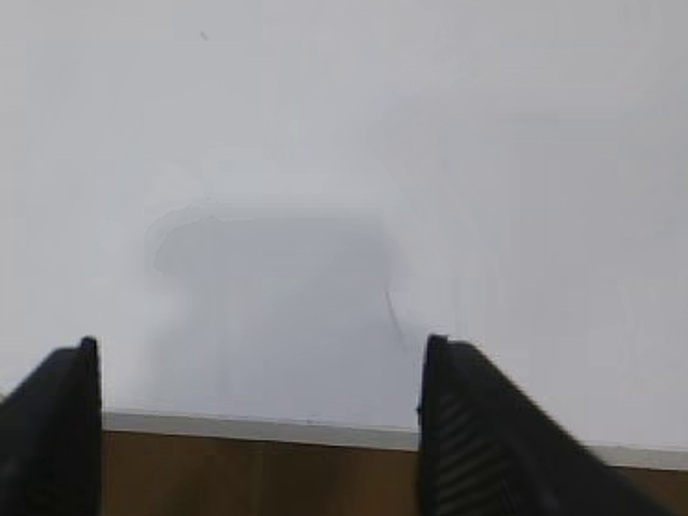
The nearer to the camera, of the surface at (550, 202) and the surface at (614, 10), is the surface at (550, 202).
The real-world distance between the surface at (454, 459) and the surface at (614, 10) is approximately 405 millimeters.
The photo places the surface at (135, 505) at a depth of 1167 millimeters.
